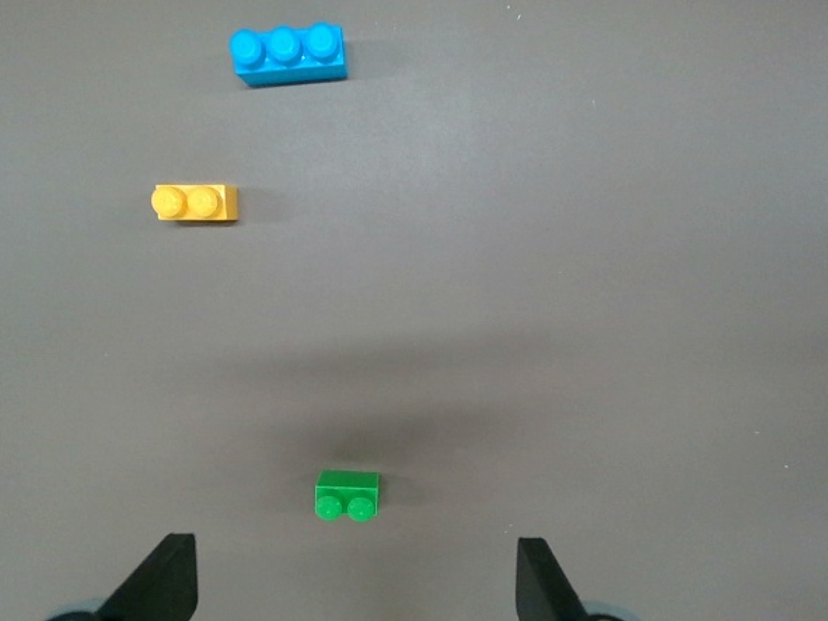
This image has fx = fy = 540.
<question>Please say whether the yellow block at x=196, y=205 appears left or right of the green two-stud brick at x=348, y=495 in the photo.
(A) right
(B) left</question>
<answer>(B) left</answer>
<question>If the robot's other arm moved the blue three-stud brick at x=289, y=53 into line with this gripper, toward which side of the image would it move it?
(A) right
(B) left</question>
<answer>(A) right</answer>
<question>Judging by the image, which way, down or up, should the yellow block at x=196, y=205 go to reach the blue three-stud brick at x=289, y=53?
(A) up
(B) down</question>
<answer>(A) up</answer>
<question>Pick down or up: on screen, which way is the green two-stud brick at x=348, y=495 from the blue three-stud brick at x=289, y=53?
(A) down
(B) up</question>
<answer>(A) down</answer>
